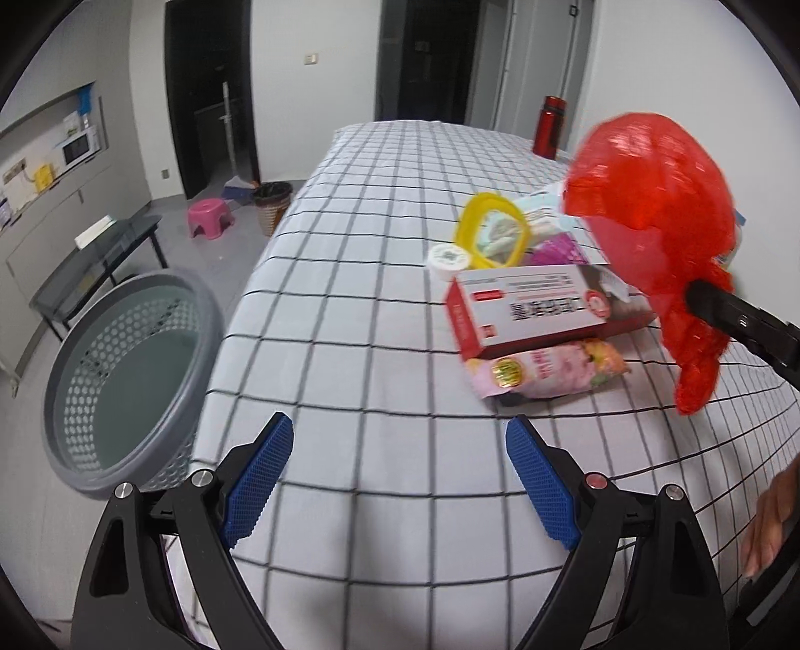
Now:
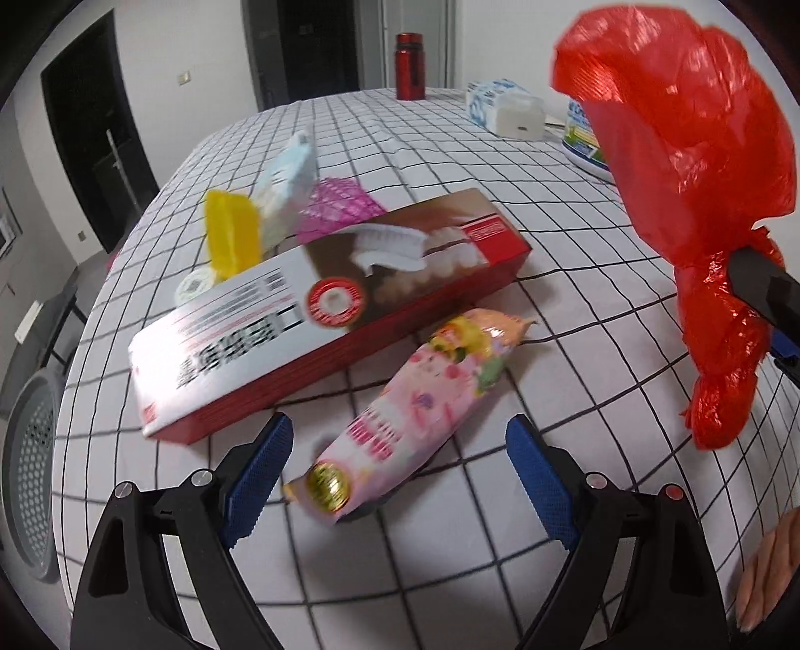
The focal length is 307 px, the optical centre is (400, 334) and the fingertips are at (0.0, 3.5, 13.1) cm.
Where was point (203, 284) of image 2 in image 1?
[460, 257]
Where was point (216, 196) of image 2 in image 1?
[480, 197]
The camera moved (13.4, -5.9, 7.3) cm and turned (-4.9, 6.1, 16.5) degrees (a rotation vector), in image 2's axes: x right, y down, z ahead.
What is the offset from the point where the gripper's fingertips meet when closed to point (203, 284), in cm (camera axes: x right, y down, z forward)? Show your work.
Same point in image 1: (460, 257)
Lens distortion: too large to triangulate
Depth by eye: about 17.4 cm
Right of the camera: about -13.3 cm
Down from the camera: about -3.4 cm
From the fingertips = (right, down, depth) - fingertips = (-13.3, -3.4, 17.4) - (0.0, 3.5, 13.1) = (-13.3, -6.9, 4.3) cm
Between the fingers? no
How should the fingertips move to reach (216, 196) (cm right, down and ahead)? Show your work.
Same point in image 1: (480, 197)
Lens distortion: too large to triangulate
Depth by eye: about 15.9 cm
Right of the camera: about -12.0 cm
Down from the camera: about -9.0 cm
From the fingertips = (right, down, depth) - fingertips = (-12.0, -9.0, 15.9) - (0.0, 3.5, 13.1) = (-12.0, -12.5, 2.8) cm
Between the fingers? no
